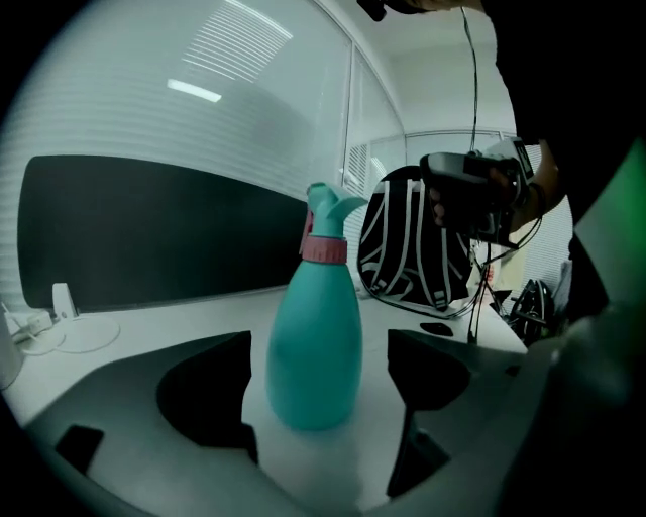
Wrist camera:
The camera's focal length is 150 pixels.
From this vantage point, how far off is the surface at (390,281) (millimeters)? I'd say 425 mm.
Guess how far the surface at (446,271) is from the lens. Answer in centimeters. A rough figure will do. Somewhere near 33 cm.
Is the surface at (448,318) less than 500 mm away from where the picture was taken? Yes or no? Yes
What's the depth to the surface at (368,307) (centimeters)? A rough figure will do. The surface at (368,307) sits about 36 cm away.
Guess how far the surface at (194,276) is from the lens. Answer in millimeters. The depth is 231 mm.
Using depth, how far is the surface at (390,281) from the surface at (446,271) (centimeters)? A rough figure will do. Close to 16 cm.
